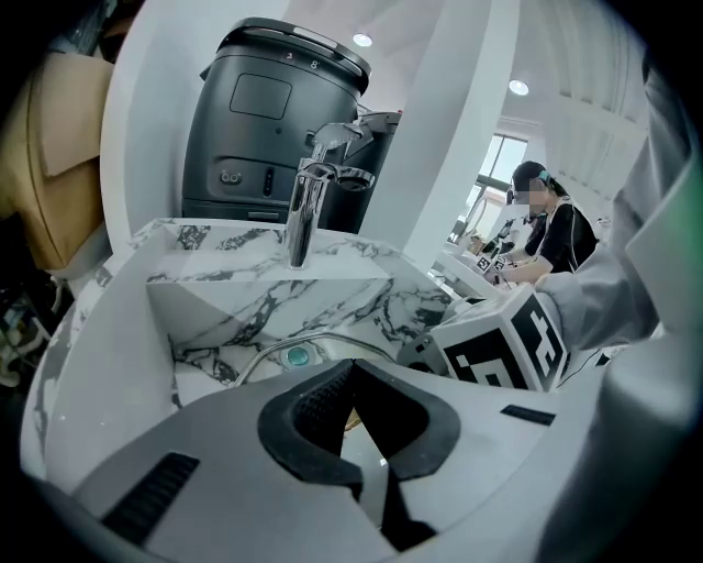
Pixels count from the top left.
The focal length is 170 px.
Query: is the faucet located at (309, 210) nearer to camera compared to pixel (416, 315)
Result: yep
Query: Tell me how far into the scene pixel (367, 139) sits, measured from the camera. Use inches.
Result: Close to 28.3 in.
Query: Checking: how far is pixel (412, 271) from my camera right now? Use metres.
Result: 0.303 m, roughly.
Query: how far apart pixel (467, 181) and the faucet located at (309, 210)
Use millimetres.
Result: Somewhere around 515 mm.
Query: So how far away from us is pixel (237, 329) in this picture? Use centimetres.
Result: 22.0 cm.
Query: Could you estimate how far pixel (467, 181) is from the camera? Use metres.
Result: It's 0.409 m away.
